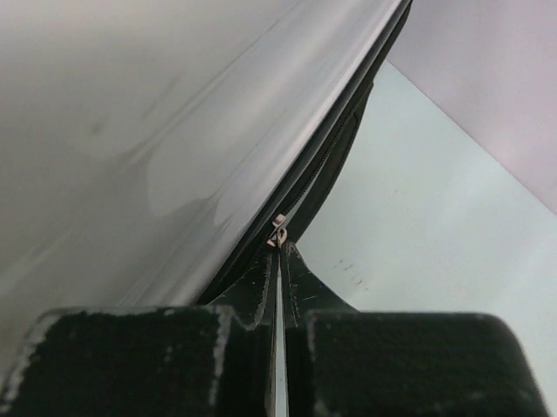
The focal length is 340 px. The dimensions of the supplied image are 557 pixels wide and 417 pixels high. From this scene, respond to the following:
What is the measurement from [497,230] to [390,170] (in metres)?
0.117

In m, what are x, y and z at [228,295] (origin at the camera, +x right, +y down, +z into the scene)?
(-0.014, 0.023, 0.089)

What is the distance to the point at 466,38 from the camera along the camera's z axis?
32.6 centimetres

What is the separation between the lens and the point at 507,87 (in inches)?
12.58

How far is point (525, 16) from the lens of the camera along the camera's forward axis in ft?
0.934

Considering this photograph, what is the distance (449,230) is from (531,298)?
90 millimetres

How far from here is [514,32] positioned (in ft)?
0.969

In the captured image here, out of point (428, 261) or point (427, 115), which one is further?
point (427, 115)

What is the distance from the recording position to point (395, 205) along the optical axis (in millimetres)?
319

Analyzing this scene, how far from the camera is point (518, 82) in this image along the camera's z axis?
31.1cm

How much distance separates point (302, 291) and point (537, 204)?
37.3 cm

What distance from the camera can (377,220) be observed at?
0.307m

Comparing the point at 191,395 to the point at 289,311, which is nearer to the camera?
the point at 191,395

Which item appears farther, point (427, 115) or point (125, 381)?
point (427, 115)

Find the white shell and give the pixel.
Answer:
(157, 148)

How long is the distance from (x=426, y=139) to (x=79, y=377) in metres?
0.389

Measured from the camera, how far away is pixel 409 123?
1.236ft

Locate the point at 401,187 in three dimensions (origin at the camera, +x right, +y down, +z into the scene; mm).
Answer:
(113, -18, 332)
